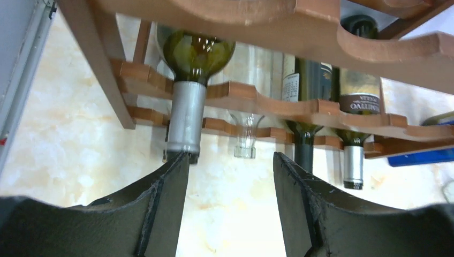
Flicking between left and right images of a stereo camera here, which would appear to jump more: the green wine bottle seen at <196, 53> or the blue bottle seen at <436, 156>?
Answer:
the green wine bottle
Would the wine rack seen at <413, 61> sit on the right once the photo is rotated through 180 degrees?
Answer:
no
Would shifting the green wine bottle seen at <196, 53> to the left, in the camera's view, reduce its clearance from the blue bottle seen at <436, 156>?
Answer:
no
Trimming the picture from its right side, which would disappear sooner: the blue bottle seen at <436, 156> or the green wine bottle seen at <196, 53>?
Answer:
the blue bottle
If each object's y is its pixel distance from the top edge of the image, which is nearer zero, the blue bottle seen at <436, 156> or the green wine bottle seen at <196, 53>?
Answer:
the green wine bottle
